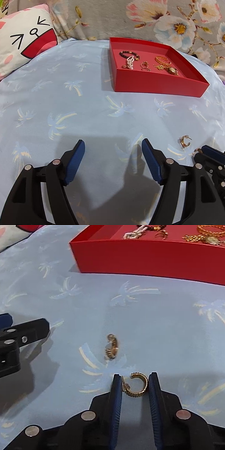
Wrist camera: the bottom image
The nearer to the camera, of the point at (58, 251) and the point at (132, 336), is the point at (132, 336).
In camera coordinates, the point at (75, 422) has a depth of 3.0 in.
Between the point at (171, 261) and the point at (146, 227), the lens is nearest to the point at (171, 261).
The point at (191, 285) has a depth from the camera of 7.3 in.
